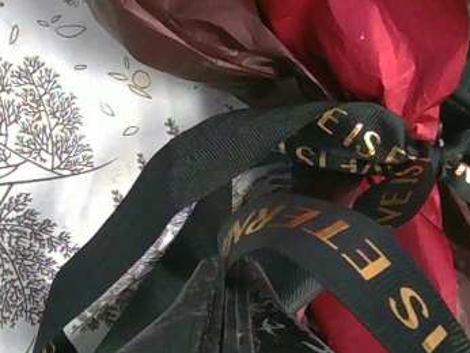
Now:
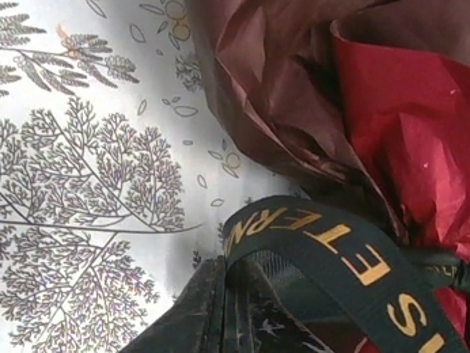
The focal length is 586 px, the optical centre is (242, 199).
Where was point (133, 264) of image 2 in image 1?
[40, 217]
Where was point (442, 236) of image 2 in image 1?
[396, 120]
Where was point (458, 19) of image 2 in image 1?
out of view
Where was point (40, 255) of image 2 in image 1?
out of view
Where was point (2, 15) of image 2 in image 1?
out of view
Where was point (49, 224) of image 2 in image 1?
out of view
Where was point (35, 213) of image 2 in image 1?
out of view
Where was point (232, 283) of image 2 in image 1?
on the gripper
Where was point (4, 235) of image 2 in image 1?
out of view
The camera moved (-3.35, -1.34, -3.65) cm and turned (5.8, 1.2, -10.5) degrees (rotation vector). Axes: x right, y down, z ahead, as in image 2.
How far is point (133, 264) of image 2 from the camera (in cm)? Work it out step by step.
In image 1: (40, 217)
Lens distortion: small
With the camera's turn undone = (40, 217) rotated by (-5.8, -1.2, 10.5) degrees = (20, 238)
Disparity in x = 20 - 133 = -113 px
Pixels from centre = 20 - 242 = -222 px
Depth = (focal length · move right - pixels from centre · move ahead) / disparity = (586 · (-3.35) - (-222) · (-3.65)) / (-113) = (-1963.1 - 810.3) / (-113) = -2773.4 / (-113) = 24.5 cm
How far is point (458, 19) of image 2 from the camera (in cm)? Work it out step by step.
In image 1: out of view, so can't triangulate
Depth by eye ≈ 22.0 cm
